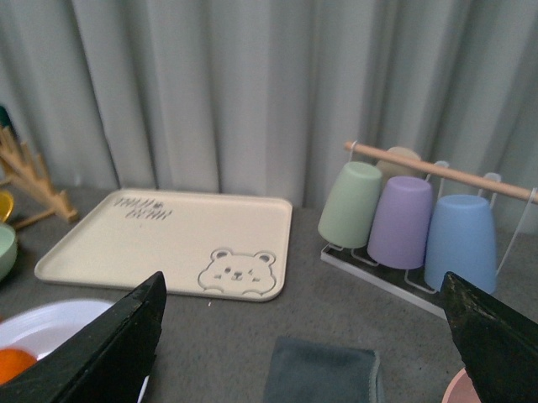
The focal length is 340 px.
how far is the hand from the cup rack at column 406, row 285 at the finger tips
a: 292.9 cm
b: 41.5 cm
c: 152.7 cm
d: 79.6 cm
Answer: b
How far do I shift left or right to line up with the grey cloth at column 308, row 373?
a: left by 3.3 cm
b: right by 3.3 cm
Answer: b
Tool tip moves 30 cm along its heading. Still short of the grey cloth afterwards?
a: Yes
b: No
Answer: b
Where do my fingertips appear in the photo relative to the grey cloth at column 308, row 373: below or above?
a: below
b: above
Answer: b
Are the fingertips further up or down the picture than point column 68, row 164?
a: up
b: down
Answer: b
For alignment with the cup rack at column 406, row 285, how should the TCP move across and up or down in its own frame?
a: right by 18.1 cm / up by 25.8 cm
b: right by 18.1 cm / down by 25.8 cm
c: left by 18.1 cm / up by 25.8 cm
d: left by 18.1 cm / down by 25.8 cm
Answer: b
